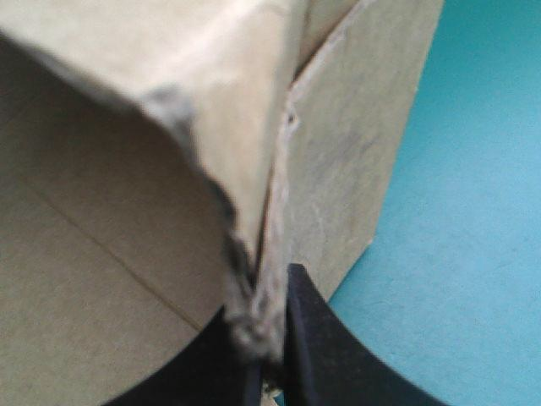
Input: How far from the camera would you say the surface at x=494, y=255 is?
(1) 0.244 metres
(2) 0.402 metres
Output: (1)
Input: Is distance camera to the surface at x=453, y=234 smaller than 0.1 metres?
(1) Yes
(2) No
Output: (2)
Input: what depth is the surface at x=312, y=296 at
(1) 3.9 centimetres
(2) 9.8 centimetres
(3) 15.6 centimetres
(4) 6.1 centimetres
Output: (2)
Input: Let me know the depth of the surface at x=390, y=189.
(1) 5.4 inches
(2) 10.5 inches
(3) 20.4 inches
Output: (2)
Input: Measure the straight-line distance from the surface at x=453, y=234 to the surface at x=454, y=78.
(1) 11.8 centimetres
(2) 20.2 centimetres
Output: (1)
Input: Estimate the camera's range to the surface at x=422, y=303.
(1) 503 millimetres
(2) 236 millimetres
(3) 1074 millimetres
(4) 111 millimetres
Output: (2)
